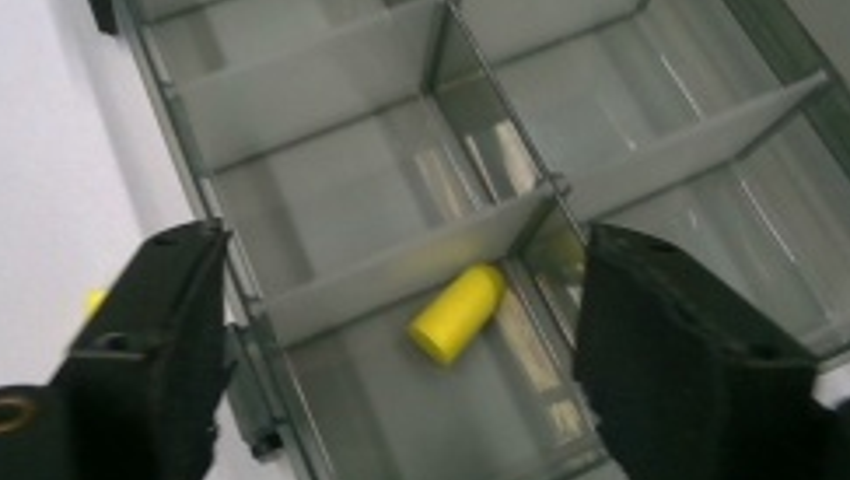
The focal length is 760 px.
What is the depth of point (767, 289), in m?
0.181
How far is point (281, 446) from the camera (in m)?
0.144
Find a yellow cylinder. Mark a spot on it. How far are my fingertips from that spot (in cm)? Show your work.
Where the fingertips would meet: at (387, 265), depth ≈ 11.2 cm
Yellow cylinder: at (449, 320), depth ≈ 16.6 cm
Forward = object depth − fingertip depth = 16.6 − 11.2 = 5.4 cm
Right of the fingertips ≈ 1.8 cm
Down from the fingertips ≈ 1.5 cm
Total distance = √(forward² + right² + down²) = √(5.4² + 1.8² + 1.5²) = 5.9 cm
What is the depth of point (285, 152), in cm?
19.4
